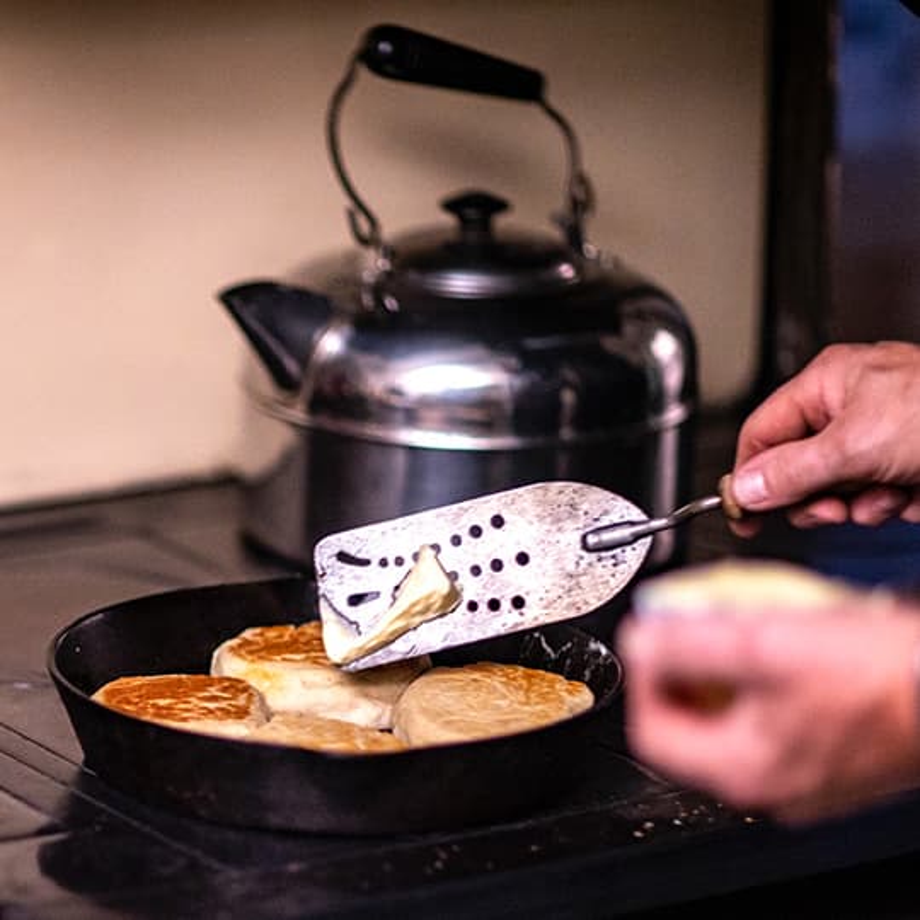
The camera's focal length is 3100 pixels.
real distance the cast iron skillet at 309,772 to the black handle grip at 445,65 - 0.48 m
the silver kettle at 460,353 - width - 0.24 m
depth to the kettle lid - 1.61 m
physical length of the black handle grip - 0.10 m
